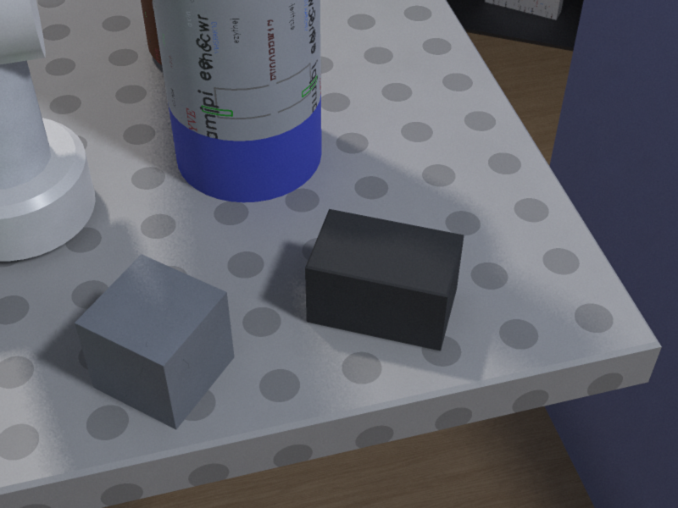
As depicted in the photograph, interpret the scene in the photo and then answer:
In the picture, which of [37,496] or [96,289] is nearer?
[37,496]

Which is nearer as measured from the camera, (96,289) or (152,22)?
(96,289)

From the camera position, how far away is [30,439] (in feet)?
1.331

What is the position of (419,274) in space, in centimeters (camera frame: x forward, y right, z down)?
(41.8, 3.4, 0.9)

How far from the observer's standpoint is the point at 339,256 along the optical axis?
425 millimetres

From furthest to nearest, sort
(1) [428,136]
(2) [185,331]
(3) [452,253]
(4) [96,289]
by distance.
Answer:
1. (1) [428,136]
2. (4) [96,289]
3. (3) [452,253]
4. (2) [185,331]

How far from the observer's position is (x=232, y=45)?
434mm

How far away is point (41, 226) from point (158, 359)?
0.385 ft

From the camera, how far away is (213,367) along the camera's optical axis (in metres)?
0.419

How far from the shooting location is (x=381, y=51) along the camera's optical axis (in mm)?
591

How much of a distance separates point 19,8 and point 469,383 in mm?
237

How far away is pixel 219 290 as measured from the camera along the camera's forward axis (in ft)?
1.327

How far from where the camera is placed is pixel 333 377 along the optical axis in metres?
0.428

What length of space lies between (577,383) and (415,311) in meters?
0.084

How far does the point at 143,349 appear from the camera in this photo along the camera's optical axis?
384 millimetres

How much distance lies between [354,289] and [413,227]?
0.131 ft

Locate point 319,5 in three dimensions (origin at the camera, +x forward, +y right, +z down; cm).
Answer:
(45.8, -0.9, -11.3)

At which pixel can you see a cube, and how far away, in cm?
(157, 339), 38.7 cm
